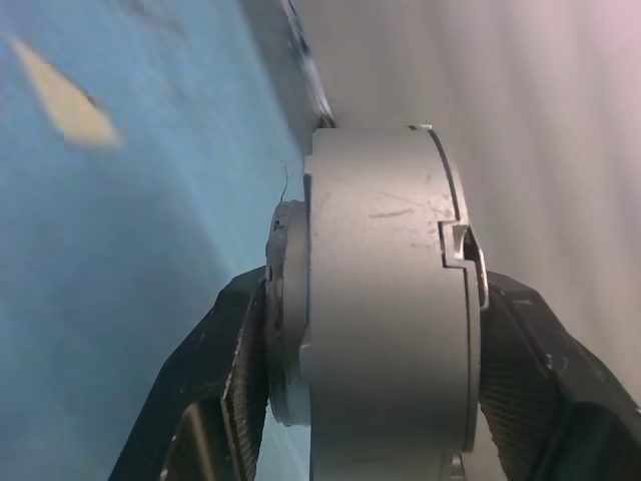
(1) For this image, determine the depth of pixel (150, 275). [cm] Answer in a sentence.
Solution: From the lens, pixel (150, 275) is about 16.4 centimeters away.
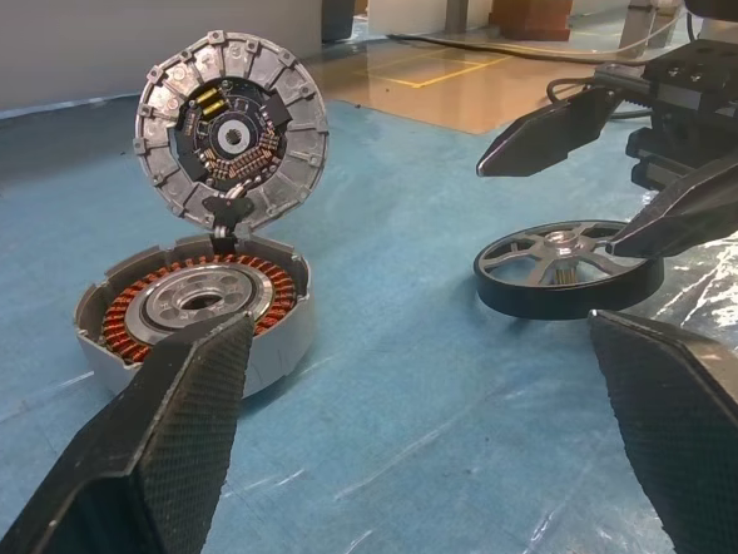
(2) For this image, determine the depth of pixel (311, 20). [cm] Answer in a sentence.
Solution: From the lens, pixel (311, 20) is about 75.2 centimeters away.
